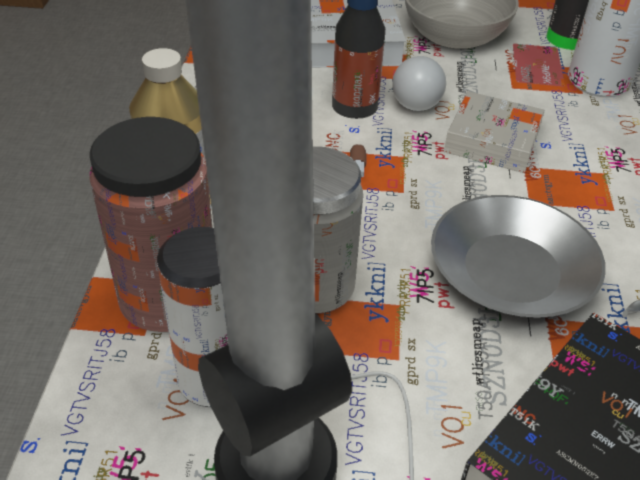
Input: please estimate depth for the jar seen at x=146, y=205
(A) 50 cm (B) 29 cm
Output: (A)
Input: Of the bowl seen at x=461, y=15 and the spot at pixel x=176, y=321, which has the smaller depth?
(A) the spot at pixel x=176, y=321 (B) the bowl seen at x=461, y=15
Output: (A)
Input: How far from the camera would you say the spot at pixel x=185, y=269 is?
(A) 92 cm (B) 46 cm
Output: (B)
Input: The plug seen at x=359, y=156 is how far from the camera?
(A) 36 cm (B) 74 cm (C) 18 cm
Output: (B)
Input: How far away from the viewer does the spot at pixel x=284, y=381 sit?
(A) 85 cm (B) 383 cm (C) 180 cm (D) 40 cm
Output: (D)
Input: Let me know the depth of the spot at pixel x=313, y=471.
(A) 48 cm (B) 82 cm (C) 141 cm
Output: (A)
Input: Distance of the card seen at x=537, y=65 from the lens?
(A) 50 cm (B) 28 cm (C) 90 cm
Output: (C)
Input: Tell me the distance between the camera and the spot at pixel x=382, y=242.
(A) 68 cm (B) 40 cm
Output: (A)
